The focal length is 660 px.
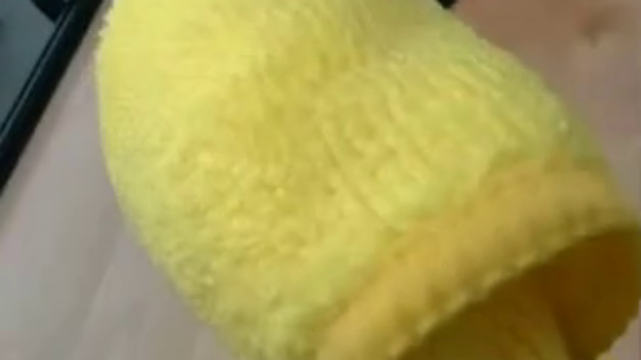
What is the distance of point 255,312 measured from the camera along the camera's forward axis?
2.74 inches

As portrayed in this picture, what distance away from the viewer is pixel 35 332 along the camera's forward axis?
45.1 centimetres

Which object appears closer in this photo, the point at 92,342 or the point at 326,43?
the point at 326,43

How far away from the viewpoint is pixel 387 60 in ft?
0.26

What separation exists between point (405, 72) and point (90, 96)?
0.55 meters

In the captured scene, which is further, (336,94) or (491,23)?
(491,23)

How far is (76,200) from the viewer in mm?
511

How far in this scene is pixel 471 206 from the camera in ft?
0.21

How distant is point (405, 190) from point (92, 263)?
0.43 m

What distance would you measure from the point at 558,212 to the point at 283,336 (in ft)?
0.10

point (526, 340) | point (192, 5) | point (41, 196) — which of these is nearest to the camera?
point (526, 340)

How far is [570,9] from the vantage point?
0.38m

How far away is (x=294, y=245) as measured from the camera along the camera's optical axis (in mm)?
69

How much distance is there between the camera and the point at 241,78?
79 mm

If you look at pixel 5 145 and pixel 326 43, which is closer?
pixel 326 43

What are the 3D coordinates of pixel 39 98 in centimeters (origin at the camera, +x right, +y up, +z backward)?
(-24.6, 7.1, -61.1)

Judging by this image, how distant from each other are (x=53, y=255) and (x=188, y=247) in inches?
17.68

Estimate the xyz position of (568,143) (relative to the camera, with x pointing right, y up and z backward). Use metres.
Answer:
(0.027, 0.004, -0.069)

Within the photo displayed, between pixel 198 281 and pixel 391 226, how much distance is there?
0.02m

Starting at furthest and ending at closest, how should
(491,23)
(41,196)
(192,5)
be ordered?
(41,196), (491,23), (192,5)

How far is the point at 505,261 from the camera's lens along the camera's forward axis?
0.208ft

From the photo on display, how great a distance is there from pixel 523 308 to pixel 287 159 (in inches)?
1.18

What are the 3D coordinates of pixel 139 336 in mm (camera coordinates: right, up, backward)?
(-108, -94, -403)
